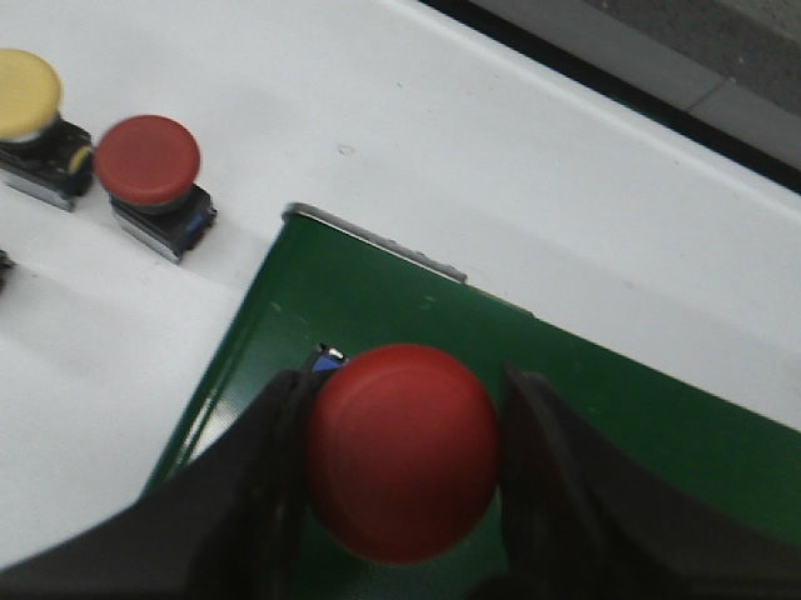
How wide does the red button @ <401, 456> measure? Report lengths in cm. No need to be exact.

4 cm

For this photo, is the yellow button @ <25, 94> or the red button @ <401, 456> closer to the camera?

The red button

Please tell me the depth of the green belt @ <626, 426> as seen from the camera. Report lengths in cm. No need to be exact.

25 cm

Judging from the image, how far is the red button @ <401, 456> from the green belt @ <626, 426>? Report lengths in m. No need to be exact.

0.17 m

